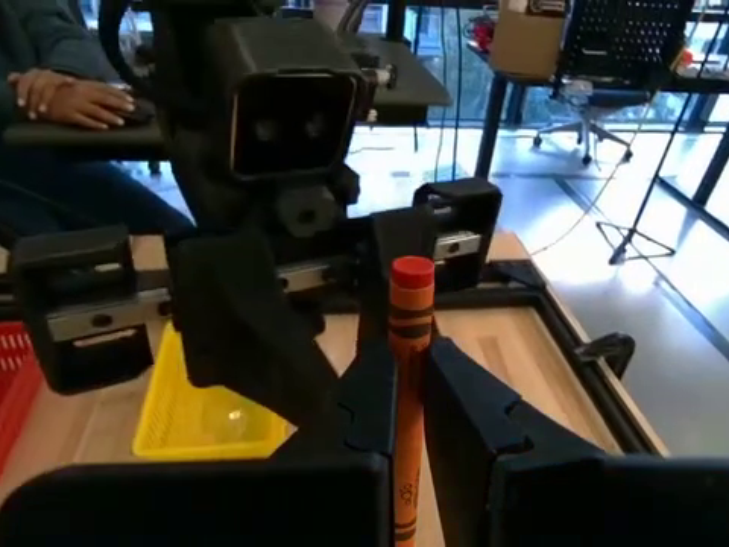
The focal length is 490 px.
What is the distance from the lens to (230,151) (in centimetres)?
16.8

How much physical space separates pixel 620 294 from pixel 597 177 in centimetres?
131.5

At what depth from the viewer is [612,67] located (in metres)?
1.98

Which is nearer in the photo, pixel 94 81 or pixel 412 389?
pixel 412 389

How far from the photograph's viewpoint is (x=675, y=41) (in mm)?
1934

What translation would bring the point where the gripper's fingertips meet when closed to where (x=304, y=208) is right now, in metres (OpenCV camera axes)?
(-0.034, -0.042, 0.075)

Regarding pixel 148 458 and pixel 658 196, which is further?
pixel 658 196

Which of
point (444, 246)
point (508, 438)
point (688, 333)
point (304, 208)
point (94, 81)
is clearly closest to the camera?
point (508, 438)

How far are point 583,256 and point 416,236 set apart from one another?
248.7 cm

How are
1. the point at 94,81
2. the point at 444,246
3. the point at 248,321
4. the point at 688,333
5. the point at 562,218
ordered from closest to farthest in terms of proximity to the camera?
1. the point at 248,321
2. the point at 444,246
3. the point at 94,81
4. the point at 688,333
5. the point at 562,218

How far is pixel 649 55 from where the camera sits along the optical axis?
196.2cm

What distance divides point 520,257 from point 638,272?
6.460 ft

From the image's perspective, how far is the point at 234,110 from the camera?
15.6cm

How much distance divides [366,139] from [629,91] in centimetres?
176.5

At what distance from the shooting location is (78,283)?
0.528 ft

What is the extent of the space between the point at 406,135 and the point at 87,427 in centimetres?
329.9

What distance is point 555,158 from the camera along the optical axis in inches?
134.95

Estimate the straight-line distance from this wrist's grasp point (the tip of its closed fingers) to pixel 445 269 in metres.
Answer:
0.13

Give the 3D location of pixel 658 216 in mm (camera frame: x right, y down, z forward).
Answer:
(1712, -332, 2825)

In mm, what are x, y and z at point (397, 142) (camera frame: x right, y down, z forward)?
(230, -914, 3421)

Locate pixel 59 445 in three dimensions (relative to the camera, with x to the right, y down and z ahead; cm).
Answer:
(-26.7, 15.1, 43.1)

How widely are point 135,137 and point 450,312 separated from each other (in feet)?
2.06

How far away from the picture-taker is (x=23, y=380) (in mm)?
431

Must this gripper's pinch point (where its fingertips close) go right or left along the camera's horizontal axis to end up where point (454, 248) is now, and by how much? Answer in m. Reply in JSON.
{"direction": "right", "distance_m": 0.028}

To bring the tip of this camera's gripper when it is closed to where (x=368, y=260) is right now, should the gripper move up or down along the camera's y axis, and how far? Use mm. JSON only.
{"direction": "up", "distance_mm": 23}

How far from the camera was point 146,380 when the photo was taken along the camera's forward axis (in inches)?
19.53
